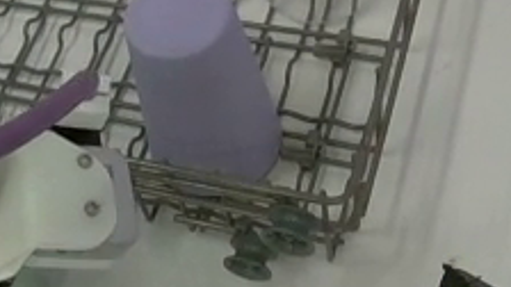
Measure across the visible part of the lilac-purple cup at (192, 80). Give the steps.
True size ≈ 6.9 cm
Opposite edges: (139, 92), (258, 67)
Apparent size = √((258 − 139)² + (92 − 67)²) = 122 px
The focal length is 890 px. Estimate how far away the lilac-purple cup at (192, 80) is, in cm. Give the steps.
Distance from the camera = focal length × true size / apparent size = 890 × 6.9 / 122 = 50.3 cm
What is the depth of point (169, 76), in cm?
47.9
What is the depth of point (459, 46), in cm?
60.3
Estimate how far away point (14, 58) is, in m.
0.67
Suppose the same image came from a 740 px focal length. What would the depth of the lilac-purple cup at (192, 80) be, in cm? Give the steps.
Distance from the camera = focal length × true size / apparent size = 740 × 6.9 / 122 = 41.9 cm
